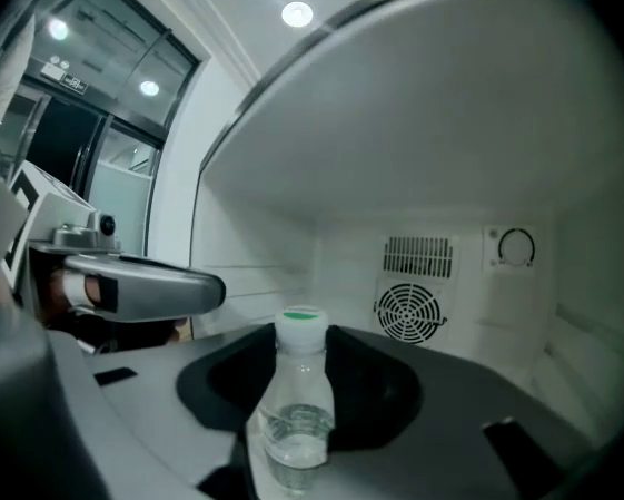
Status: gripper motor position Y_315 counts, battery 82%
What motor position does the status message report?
The gripper motor position is Y_315 counts.
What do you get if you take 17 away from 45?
Taking 17 away from 45 leaves 28.
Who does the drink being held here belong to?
I can't tell from the photo who owns it.
Range to the round fan grille at (407,310) (centimeters)? Round it.
about 19 cm
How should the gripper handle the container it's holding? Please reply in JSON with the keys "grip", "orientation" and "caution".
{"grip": "gentle but firm around the sides", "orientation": "keep upright", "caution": "avoid squeezing hard, as it may dent or leak"}
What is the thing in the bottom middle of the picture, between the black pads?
A clear bottle with a white cap.
